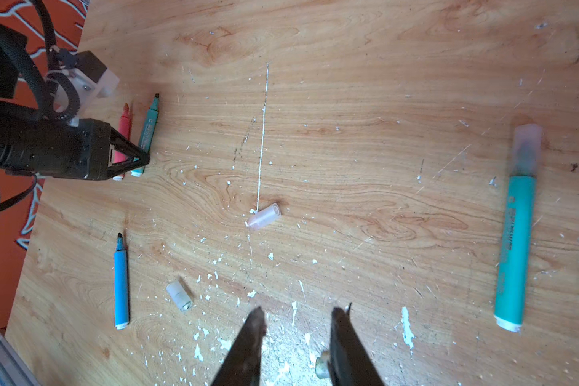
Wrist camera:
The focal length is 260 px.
(1) Relative to the gripper, which way, left or right in the camera view, is the translucent pen cap at (526,139)'s sideways misalignment?
Solution: right
(2) If the translucent pen cap at (526,139) were shoved to the right across the picture, would it head toward the middle or the edge?
Solution: the edge
